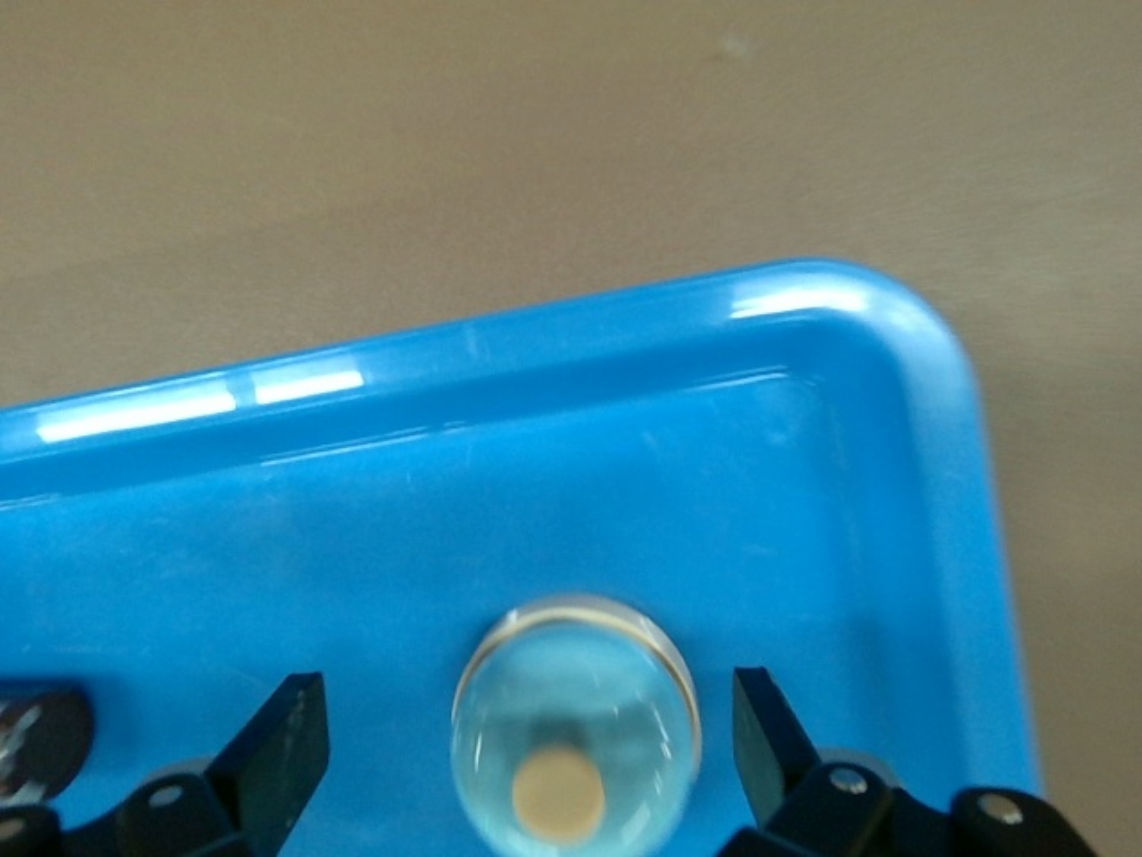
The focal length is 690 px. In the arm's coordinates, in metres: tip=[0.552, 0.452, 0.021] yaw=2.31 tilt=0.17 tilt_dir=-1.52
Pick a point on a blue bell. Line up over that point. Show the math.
Blue bell: at (575, 725)
Spot straight below the gripper: (529, 682)
Offset right in the picture ≈ 0.012 m
Offset up in the picture ≈ -0.005 m
Picture right, in the arm's axes = (cos(yaw), sin(yaw)) = (cos(2.31), sin(2.31)) = (-0.674, 0.739)
Picture up, in the arm's axes = (-sin(yaw), cos(yaw)) = (-0.739, -0.674)
Move = offset right · picture right + offset up · picture up = 0.012 · (-0.674, 0.739) + (-0.005) · (-0.739, -0.674) = (-0.004, 0.012) m
New position = tip + move = (0.552, 0.452) + (-0.004, 0.012) = (0.548, 0.464) m
Distance to move = √((-0.004)² + 0.012²) = 0.013 m
Lined up before moving (within 0.02 m)? 0.013 < 0.02, so yes
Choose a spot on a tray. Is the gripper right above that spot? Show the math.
Tray: at (536, 357)
Spot straight below the gripper: (529, 682)
Offset right in the picture ≈ 0.004 m
Offset up in the picture ≈ 0.076 m
Picture right, in the arm's axes = (cos(yaw), sin(yaw)) = (cos(2.31), sin(2.31)) = (-0.674, 0.739)
Picture up, in the arm's axes = (-sin(yaw), cos(yaw)) = (-0.739, -0.674)
Move = offset right · picture right + offset up · picture up = 0.004 · (-0.674, 0.739) + 0.076 · (-0.739, -0.674) = (-0.059, -0.048) m
New position = tip + move = (0.552, 0.452) + (-0.059, -0.048) = (0.493, 0.404) m
Distance to move = √((-0.059)² + (-0.048)²) = 0.076 m
Lined up (within 0.02 m)? 0.076 ≥ 0.02, so no
